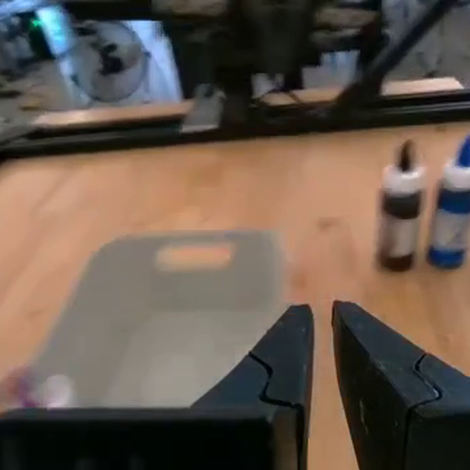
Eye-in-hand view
- Left or right of the claw is the blue-tipped bottle? Tell me briefly.
- Right, no doubt.
- Along the gripper's pointing direction, would the blue-tipped bottle lie beyond a 510 millimeters advance? (yes/no)
- no
